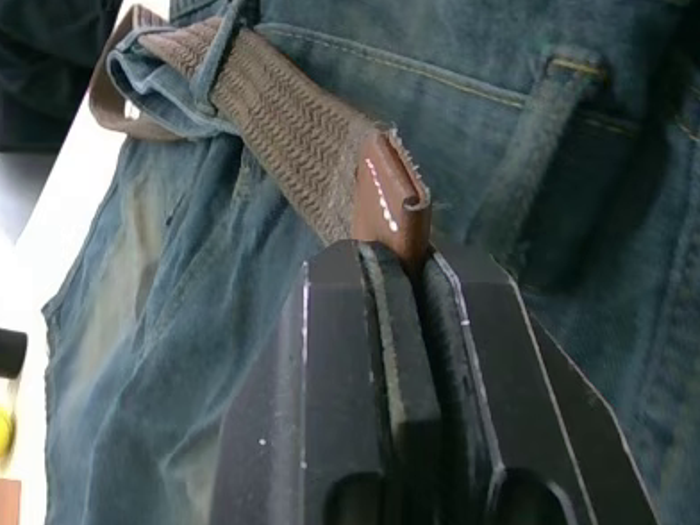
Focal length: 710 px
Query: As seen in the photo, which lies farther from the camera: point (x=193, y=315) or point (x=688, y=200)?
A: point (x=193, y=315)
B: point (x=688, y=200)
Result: A
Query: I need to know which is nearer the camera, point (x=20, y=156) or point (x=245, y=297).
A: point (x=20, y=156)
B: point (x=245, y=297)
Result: B
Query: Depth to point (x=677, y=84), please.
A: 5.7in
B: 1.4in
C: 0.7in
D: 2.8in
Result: A
